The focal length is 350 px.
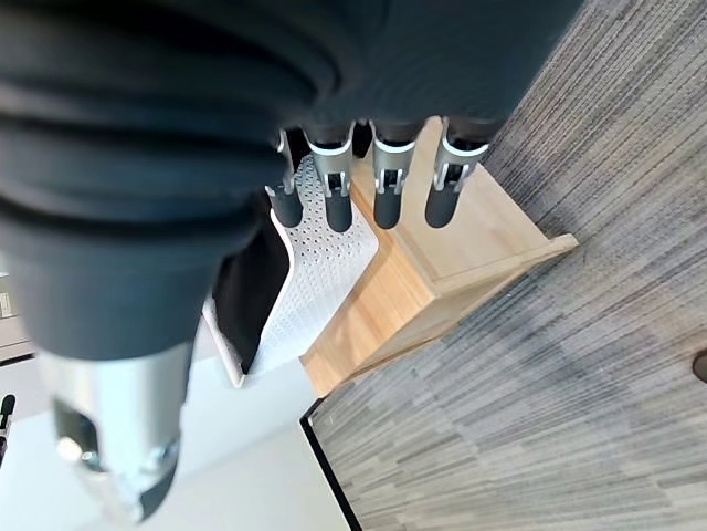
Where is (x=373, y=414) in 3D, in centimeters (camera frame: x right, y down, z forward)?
(12.5, 45.5, 119.4)

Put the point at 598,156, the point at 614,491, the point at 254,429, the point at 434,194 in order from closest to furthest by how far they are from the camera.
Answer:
the point at 434,194 → the point at 598,156 → the point at 614,491 → the point at 254,429

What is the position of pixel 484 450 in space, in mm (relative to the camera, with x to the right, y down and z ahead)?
(380, 438, 902)

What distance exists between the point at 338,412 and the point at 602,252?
1033 millimetres

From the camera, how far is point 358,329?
19.46 inches

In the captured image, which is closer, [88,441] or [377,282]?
[88,441]

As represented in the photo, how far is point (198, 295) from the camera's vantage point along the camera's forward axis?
6.8cm

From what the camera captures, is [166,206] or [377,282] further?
[377,282]

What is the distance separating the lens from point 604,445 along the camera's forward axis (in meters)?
0.69

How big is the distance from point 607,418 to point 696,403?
0.14m

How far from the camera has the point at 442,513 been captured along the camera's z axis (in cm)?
105.8

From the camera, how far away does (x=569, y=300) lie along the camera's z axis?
0.68 m

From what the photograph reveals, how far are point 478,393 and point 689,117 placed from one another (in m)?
0.66

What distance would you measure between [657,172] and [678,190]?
4.1 centimetres

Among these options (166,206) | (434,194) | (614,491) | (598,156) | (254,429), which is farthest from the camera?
(254,429)

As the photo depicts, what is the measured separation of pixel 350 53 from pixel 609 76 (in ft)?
2.38

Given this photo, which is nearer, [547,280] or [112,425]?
[112,425]

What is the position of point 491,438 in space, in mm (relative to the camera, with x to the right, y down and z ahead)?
(387, 396, 880)

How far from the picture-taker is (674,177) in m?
0.53

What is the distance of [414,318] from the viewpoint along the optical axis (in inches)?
16.41

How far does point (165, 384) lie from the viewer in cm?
7.4

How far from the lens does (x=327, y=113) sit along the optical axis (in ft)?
0.24

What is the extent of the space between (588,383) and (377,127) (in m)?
0.77
